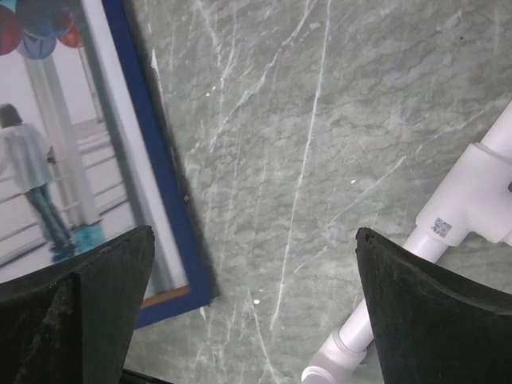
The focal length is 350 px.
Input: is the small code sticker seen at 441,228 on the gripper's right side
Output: yes
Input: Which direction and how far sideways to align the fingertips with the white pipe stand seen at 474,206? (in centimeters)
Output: right by 14.0 cm
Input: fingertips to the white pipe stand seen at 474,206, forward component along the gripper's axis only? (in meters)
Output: 0.055 m
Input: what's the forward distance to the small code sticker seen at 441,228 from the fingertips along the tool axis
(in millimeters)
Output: 50 mm
